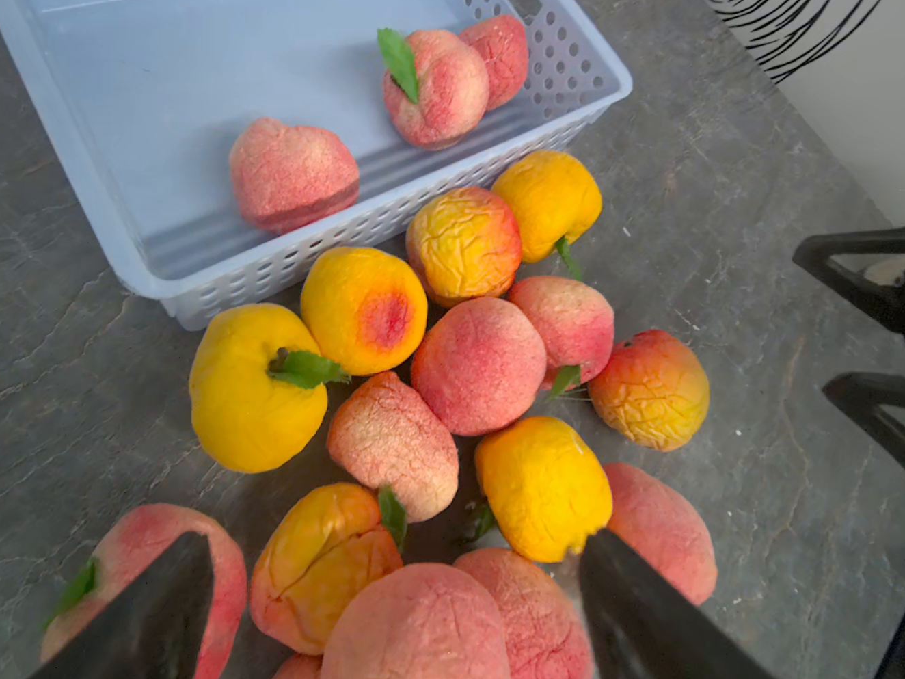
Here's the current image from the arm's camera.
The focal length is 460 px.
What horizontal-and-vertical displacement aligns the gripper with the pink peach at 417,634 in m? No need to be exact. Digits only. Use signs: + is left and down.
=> -0.01, +0.08
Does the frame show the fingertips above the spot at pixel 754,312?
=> no
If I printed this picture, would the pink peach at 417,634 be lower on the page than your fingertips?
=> yes
